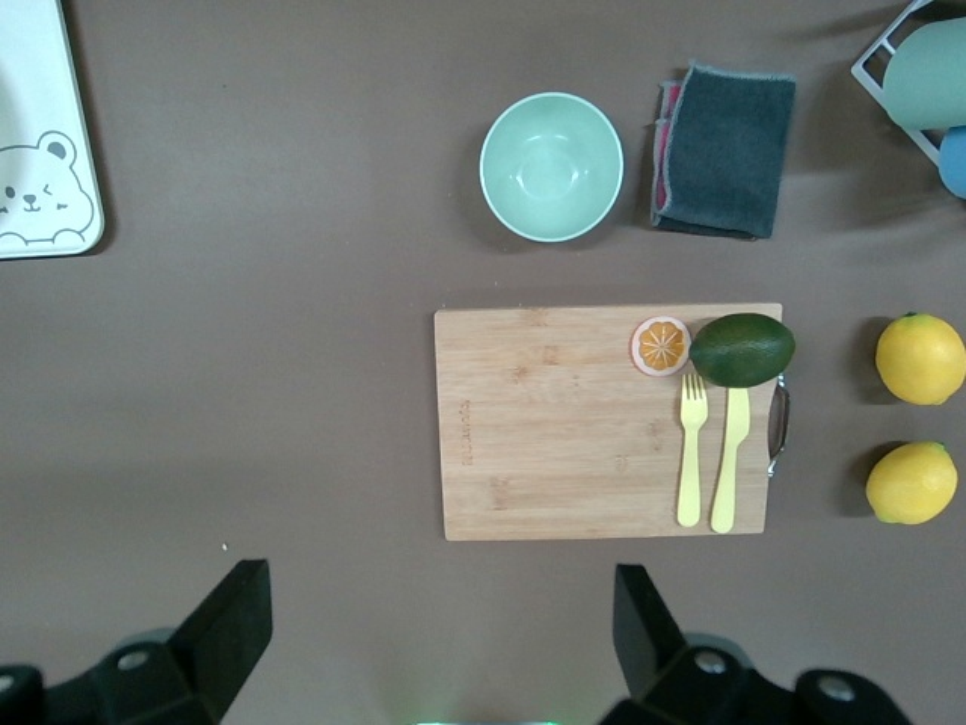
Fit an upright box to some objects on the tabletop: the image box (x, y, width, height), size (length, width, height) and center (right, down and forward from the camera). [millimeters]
- dark teal cloth: [652, 63, 143, 176]; [139, 108, 29]; [215, -186, 519] mm
- mint green bowl: [480, 92, 143, 150]; [119, 118, 42]; [59, -170, 519] mm
- yellow lemon: [866, 441, 91, 83]; [85, 54, 59]; [406, 111, 560] mm

